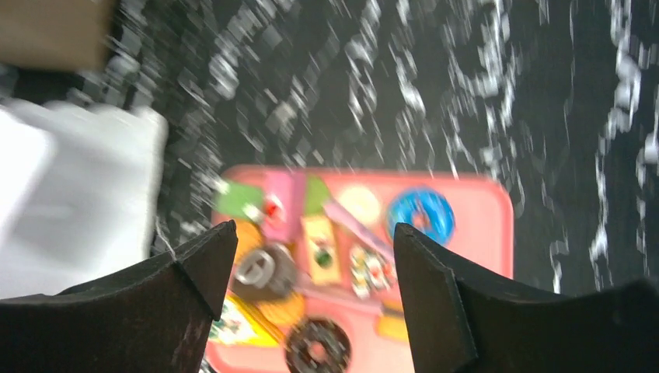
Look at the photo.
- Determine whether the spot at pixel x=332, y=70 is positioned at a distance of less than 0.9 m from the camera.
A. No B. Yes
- B.
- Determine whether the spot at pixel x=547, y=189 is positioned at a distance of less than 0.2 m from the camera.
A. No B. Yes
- A.
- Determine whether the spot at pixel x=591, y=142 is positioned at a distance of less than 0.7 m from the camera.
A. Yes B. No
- A.
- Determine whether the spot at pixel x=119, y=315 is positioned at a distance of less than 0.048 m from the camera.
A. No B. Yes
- A.
